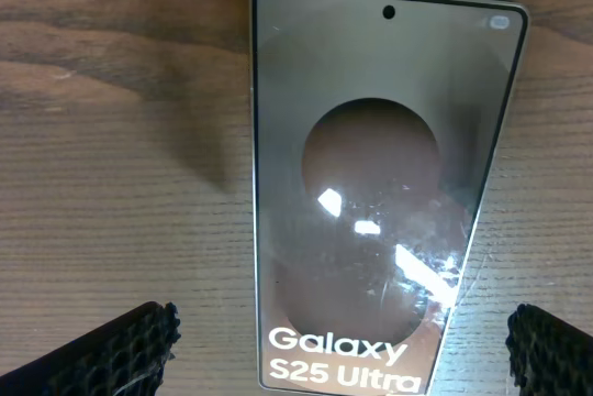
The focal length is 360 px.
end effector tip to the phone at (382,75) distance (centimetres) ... 7.1
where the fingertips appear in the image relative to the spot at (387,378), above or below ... above
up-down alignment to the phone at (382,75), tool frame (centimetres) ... up: 5.9
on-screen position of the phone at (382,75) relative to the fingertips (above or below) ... above
